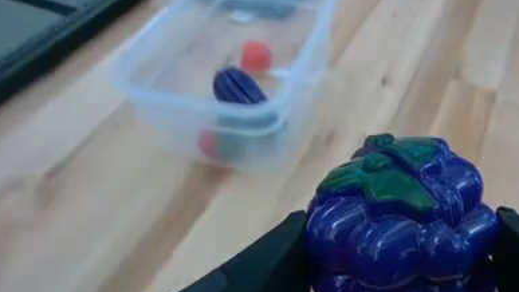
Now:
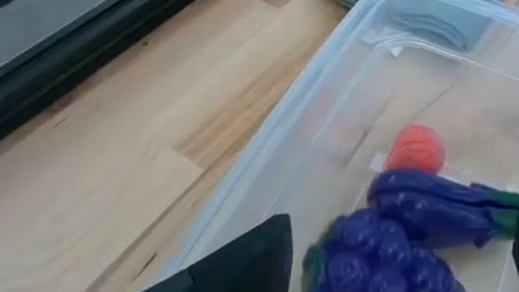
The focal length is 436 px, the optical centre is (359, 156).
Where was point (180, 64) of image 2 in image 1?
[122, 46]
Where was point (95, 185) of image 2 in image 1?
[82, 103]
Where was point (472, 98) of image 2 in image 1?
[292, 36]
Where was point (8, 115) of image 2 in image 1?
[27, 79]
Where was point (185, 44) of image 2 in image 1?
[124, 37]
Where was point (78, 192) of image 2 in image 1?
[73, 107]
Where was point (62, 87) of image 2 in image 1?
[54, 64]
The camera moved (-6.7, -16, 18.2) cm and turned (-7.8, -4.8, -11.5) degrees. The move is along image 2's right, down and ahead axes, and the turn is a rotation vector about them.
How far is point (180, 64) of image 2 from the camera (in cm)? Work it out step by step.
Match in image 1: (122, 46)
Lens distortion: small
With the camera's turn undone = (122, 46) rotated by (7.8, 4.8, 11.5) degrees = (189, -57)
Disparity in y = -57 − 64 = -121 px
Pixels from centre = -57 − 156 = -213 px
Depth = (focal length × move down − pixels from centre × move ahead) / disparity = (436 × (-16) − (-213) × 18.2) / (-121) = (-6976 − (-3876.6)) / (-121) = -3099.4 / (-121) = 25.6 cm
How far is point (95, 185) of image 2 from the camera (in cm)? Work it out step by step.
Match in image 1: (82, 103)
Lens distortion: small
With the camera's turn undone = (82, 103) rotated by (7.8, 4.8, 11.5) degrees = (144, -5)
Disparity in y = -5 − 185 = -190 px
Pixels from centre = -5 − 156 = -161 px
Depth = (focal length × move down − pixels from centre × move ahead) / disparity = (436 × (-16) − (-161) × 18.2) / (-190) = (-6976 − (-2930.2)) / (-190) = -4045.8 / (-190) = 21.3 cm
